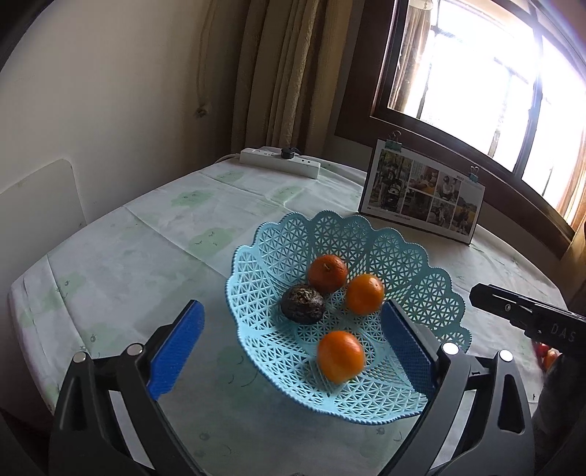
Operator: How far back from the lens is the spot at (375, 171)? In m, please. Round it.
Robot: 0.37 m
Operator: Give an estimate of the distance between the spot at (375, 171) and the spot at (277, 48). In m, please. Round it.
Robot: 0.61 m
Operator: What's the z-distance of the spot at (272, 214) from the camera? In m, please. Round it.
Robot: 0.33 m
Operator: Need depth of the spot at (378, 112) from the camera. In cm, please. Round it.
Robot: 78 cm
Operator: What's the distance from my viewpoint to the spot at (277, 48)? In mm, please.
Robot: 567 mm
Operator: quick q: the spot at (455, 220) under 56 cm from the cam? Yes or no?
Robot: yes
